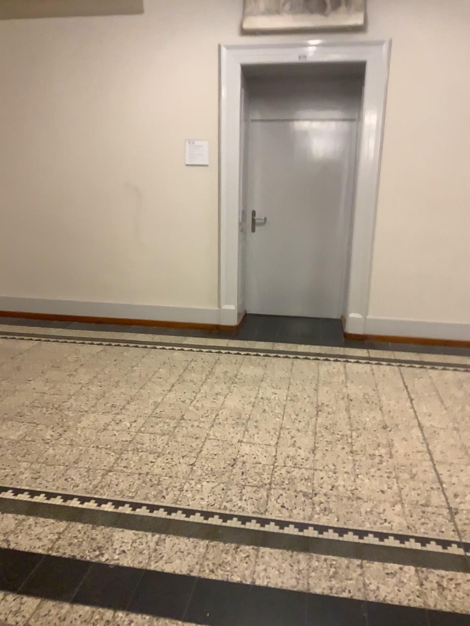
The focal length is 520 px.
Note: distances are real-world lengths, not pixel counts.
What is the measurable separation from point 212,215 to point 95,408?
7.31 feet

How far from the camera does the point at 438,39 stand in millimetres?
4086

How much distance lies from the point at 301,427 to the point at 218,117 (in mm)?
2844

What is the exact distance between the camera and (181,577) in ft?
6.18

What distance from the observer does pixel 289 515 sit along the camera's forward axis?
2.22 m

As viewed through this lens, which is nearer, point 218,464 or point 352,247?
point 218,464

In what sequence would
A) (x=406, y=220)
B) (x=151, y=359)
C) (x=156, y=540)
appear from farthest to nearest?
(x=406, y=220)
(x=151, y=359)
(x=156, y=540)

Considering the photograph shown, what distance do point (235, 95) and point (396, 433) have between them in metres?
3.10

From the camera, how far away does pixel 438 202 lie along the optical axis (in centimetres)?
438

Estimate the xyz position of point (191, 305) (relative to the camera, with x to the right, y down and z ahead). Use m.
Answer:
(-0.41, 0.00, 4.98)

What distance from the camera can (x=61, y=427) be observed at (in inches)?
117

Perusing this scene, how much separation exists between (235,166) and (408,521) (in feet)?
10.9

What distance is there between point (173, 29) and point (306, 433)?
3563 mm

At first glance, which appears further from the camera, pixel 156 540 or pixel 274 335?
pixel 274 335

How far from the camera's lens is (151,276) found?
4980mm

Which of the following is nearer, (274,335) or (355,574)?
(355,574)

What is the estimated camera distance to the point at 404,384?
12.0ft

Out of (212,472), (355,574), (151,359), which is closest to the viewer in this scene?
(355,574)

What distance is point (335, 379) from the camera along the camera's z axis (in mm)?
3762

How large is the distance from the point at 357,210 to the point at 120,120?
2.30 metres

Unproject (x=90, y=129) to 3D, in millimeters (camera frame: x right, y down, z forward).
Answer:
(-1327, -1634, 4781)

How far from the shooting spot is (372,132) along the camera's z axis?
14.3 ft

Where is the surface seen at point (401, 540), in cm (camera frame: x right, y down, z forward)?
(67, 94, 207)
